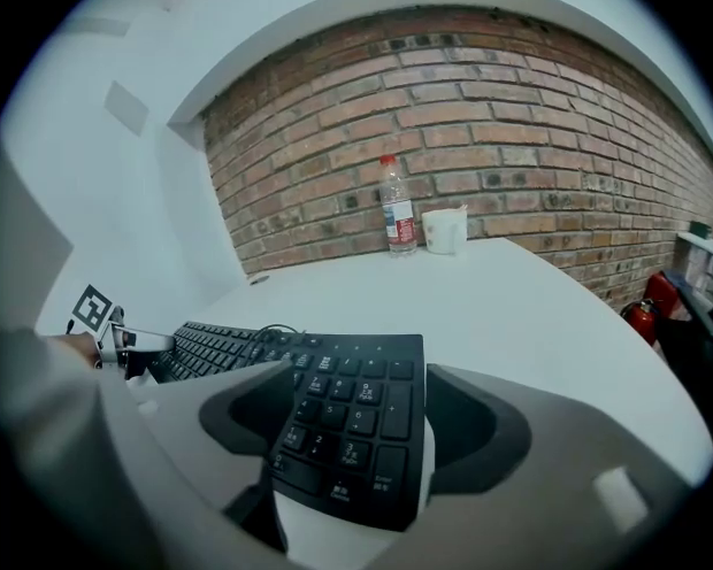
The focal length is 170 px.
The keyboard @ (347,418) closer than 8 in to the lens? (yes/no)
Yes.

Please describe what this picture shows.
A wide-angle view past the jaws of a gripper shows a black keyboard on a white table, with a clear bottle and a roll of white paper or a similar white object standing near an exposed masonry wall.

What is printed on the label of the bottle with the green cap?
The bottle's cap is red, not green.

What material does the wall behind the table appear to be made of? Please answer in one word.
Brick

